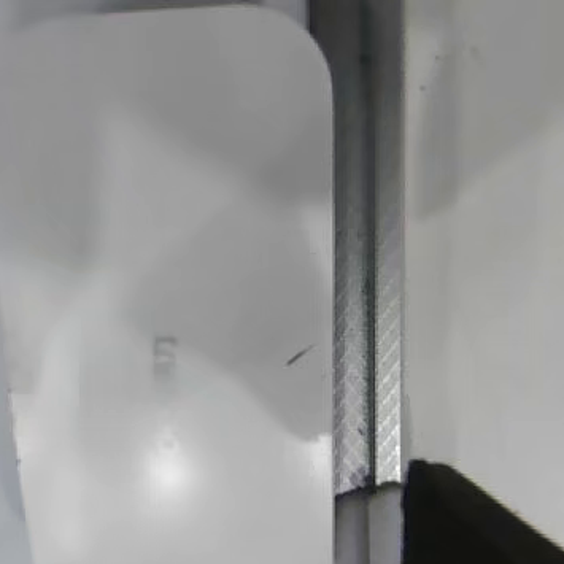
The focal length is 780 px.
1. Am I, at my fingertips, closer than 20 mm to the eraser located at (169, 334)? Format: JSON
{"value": false}
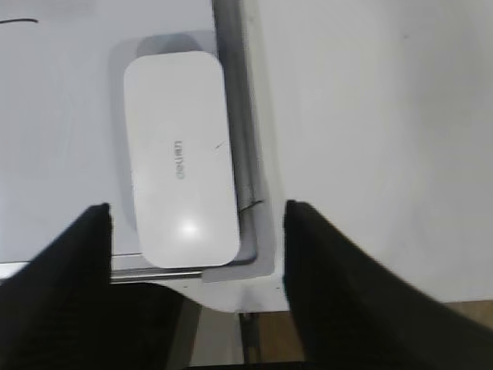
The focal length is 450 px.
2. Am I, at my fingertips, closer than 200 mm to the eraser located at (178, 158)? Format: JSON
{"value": true}
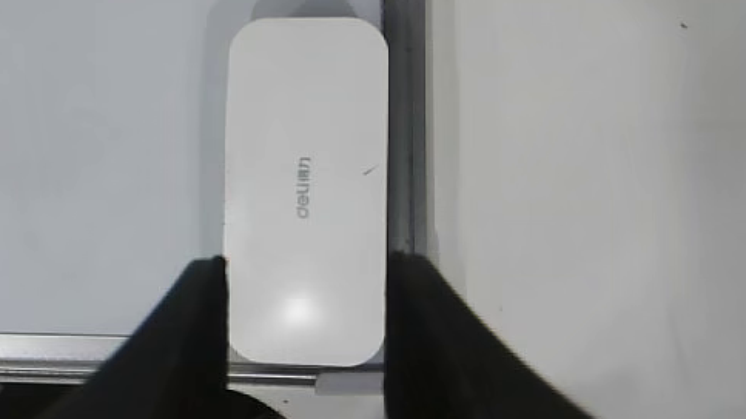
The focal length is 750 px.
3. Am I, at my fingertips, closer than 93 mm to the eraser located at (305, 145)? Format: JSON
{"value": false}
